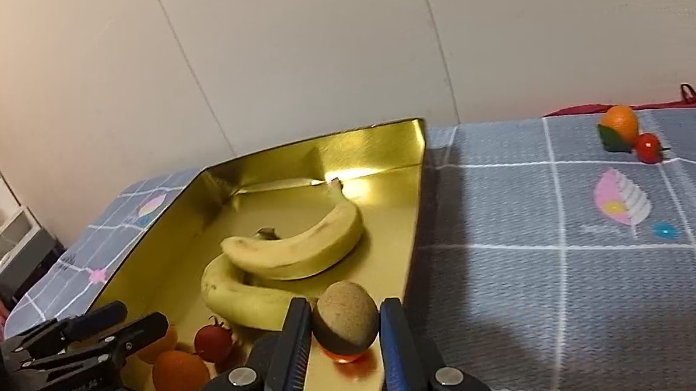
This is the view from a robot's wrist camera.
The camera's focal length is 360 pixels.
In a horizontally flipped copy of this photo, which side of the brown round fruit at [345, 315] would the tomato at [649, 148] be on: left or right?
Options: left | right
left
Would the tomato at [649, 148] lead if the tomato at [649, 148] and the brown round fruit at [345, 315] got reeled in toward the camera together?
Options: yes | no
no
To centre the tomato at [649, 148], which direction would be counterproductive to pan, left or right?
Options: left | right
left
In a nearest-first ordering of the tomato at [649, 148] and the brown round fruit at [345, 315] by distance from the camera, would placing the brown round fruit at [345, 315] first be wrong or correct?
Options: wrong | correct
correct
